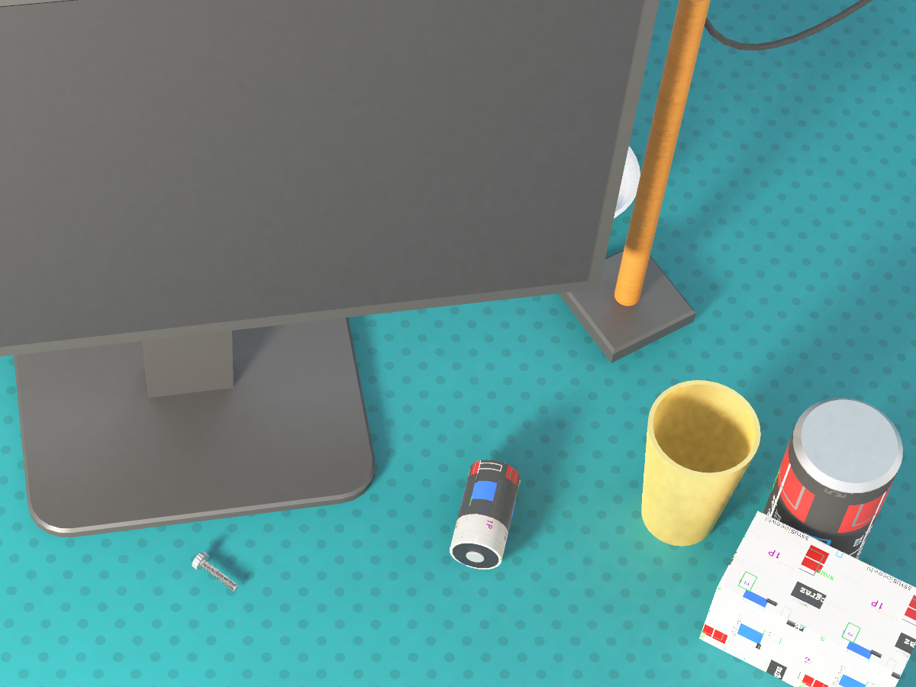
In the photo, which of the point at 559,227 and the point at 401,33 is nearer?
the point at 401,33

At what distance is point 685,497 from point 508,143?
24.9 centimetres

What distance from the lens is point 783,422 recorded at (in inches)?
59.49

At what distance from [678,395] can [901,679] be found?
8.84 inches

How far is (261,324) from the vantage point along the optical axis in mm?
1413

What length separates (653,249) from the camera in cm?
158.2

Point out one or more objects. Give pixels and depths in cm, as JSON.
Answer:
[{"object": "cup", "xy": [698, 443], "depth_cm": 144.3}, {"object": "monitor", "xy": [274, 218], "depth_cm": 132.3}]

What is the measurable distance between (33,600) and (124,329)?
0.577 feet

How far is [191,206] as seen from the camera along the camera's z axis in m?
1.299

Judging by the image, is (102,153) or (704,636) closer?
(102,153)

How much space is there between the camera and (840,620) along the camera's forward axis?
1.352m

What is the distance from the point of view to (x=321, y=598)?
4.647ft

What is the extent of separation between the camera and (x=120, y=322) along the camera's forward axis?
4.535 feet

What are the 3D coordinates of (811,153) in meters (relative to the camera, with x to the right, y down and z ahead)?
(0.252, -0.136, 1.639)

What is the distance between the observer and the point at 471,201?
134.4cm

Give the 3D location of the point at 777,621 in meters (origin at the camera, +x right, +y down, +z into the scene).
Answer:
(0.189, 0.165, 1.357)

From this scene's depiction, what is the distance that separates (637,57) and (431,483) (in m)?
0.342

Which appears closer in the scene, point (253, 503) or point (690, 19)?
point (690, 19)
